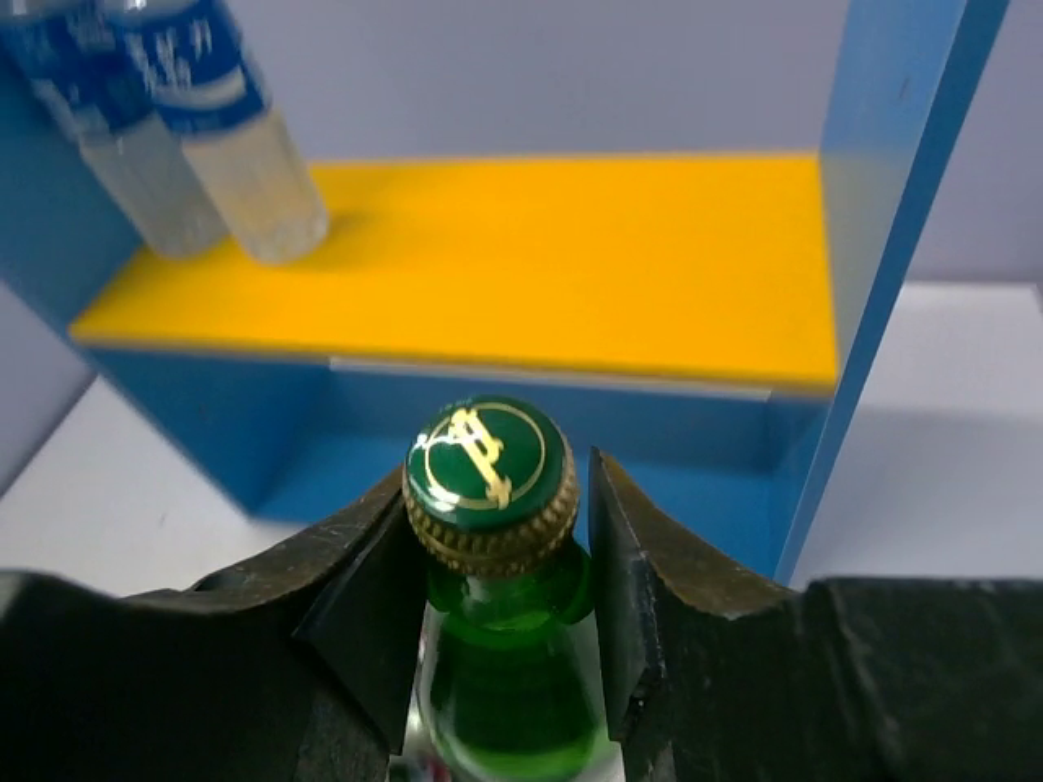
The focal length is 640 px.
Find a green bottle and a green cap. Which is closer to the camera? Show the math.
Green bottle: pixel (509, 683), depth ≈ 13.1 cm
Green cap: pixel (491, 489), depth ≈ 10.5 cm
Compare the depths: 10.5 < 13.1
Closer to the camera: green cap
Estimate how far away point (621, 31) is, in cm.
57.5
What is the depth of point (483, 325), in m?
0.370
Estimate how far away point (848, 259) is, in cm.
31.0
